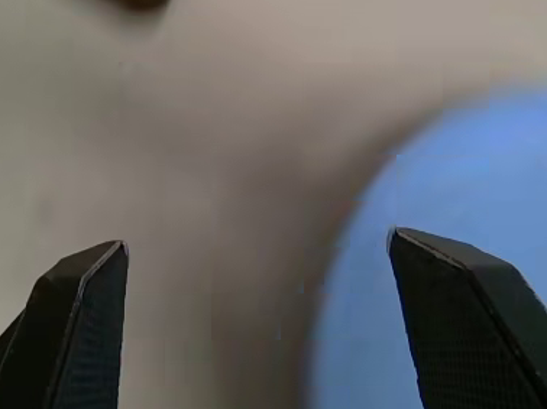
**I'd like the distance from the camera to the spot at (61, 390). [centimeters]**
6.1 cm

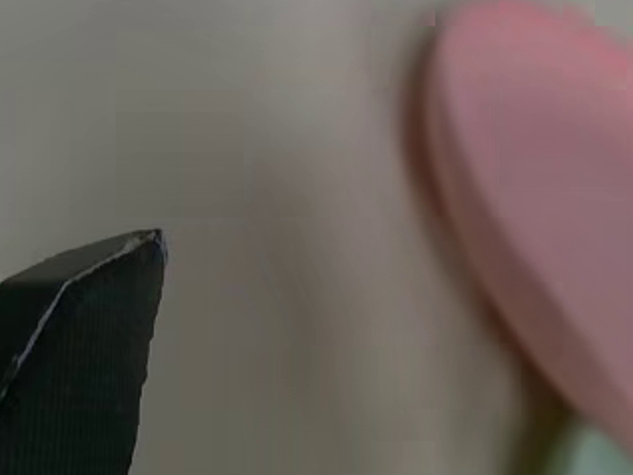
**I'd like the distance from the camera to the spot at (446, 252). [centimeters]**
21.4 cm

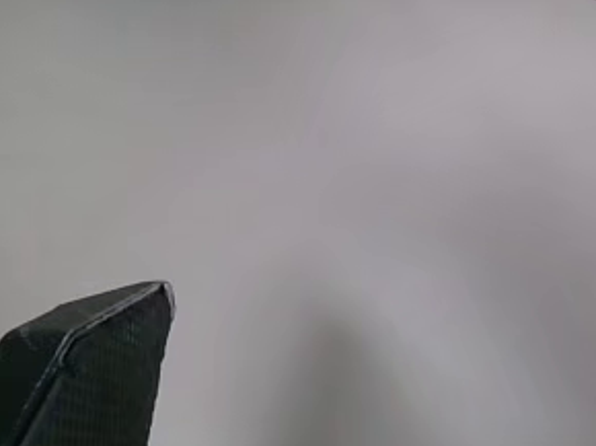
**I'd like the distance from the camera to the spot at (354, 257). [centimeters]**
15.9 cm

